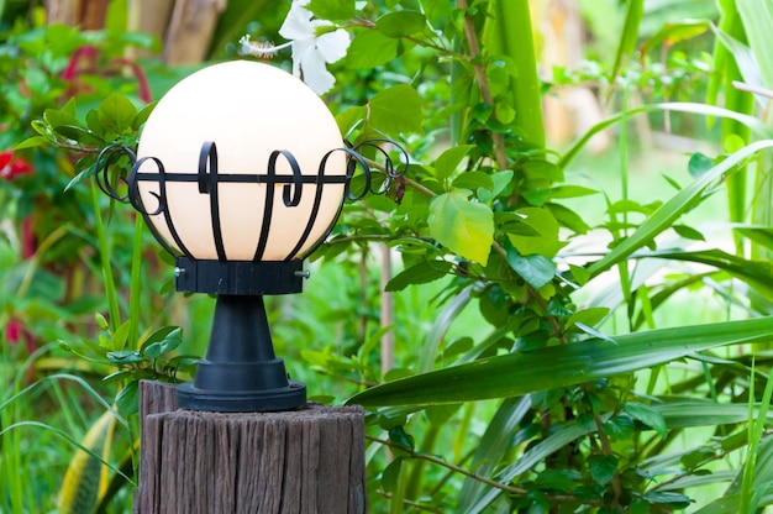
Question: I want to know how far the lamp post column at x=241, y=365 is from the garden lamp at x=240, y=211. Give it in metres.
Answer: roughly 0.16 meters

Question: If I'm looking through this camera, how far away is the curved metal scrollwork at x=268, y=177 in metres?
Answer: roughly 1.38 meters

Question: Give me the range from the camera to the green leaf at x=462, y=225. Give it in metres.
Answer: roughly 1.37 meters

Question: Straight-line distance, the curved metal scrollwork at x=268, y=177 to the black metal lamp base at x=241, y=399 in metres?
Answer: roughly 0.22 meters

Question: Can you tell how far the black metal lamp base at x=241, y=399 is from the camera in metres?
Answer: roughly 1.44 meters

